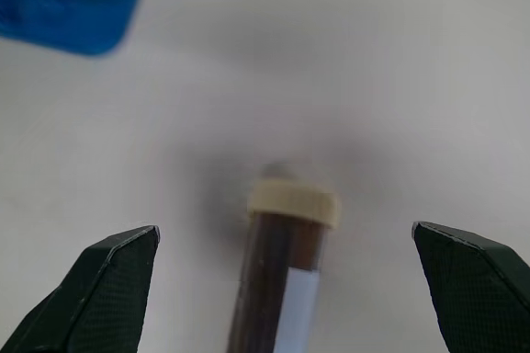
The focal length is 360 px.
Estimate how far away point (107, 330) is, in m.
0.07
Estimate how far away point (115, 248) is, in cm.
7.5
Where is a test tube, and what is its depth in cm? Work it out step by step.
Position in the image: (293, 212)
Endpoints: (237, 300), (312, 313)
Apparent size = sqrt((312 - 237)^2 + (313 - 300)^2) = 76 px
Physical size: about 2.8 cm
Distance = focal length * physical size / apparent size = 360 * 2.8 / 76 = 13.3 cm
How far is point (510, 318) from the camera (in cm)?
6.4
